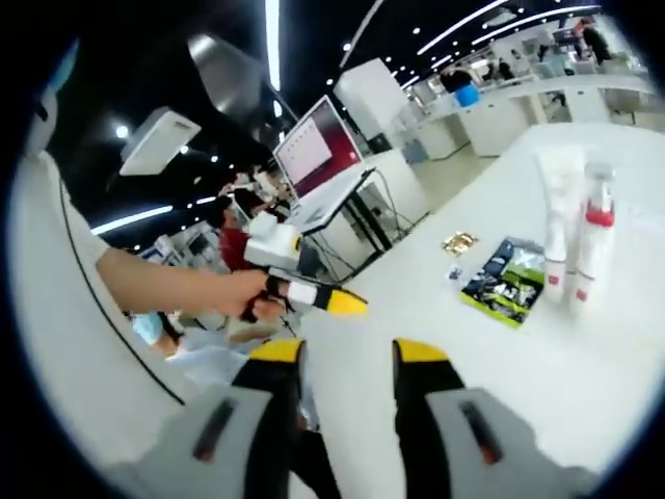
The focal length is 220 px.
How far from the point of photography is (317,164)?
0.70m

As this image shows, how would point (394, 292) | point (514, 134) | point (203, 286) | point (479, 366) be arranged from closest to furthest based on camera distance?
point (479, 366)
point (203, 286)
point (394, 292)
point (514, 134)

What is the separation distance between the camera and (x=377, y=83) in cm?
383.1

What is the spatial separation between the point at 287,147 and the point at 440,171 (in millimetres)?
3168

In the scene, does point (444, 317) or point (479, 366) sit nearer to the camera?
point (479, 366)

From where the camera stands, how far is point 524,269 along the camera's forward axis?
26.0cm

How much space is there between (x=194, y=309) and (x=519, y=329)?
47.0 cm

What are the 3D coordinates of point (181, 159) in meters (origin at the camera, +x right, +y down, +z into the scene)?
(-3.101, -1.592, 2.997)

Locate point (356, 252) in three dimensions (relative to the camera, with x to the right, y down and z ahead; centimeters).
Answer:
(10.7, 7.7, 210.2)

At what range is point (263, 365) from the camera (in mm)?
77

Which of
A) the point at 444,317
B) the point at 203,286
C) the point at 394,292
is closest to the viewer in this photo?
the point at 203,286

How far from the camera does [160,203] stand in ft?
11.63

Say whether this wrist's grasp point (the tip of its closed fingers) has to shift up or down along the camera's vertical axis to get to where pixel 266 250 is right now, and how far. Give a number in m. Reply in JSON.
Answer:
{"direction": "up", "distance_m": 0.047}

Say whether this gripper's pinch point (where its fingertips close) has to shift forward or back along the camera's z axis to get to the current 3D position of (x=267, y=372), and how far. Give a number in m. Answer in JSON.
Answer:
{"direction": "back", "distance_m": 0.055}

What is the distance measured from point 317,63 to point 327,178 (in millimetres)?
4217

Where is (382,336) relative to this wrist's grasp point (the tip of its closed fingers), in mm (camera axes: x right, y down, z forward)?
(56, 112, 239)

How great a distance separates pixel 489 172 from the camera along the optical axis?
58.5 cm

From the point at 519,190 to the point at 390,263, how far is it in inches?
15.89

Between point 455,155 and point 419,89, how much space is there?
2.23 meters

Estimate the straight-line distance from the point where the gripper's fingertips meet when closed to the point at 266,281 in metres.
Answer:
0.19

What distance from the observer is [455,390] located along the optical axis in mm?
60

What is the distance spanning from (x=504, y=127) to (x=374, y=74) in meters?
3.28

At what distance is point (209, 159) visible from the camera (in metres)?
3.86

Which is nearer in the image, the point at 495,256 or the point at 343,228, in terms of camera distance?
the point at 495,256

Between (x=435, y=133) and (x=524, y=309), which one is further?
(x=435, y=133)

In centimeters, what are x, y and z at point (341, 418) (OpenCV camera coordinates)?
(-0.7, 27.4, 26.1)

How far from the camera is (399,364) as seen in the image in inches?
3.38
